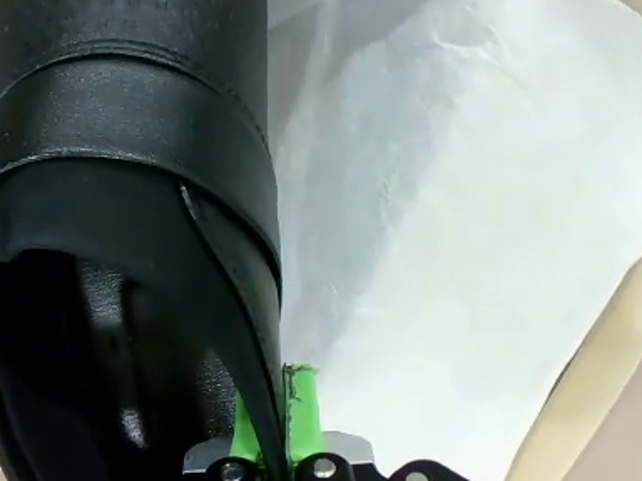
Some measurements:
Is the black shoe @ column 131, row 101 located more distant from the camera compared to the point at column 440, row 94? -> No.
For the log: distance between the black shoe @ column 131, row 101 and the point at column 440, row 94? Spell it out. -> One hundred fifty-five millimetres.
How far into the scene is the point at column 529, row 106, counting from the camera? Spell it out. -> Two hundred forty-one millimetres.
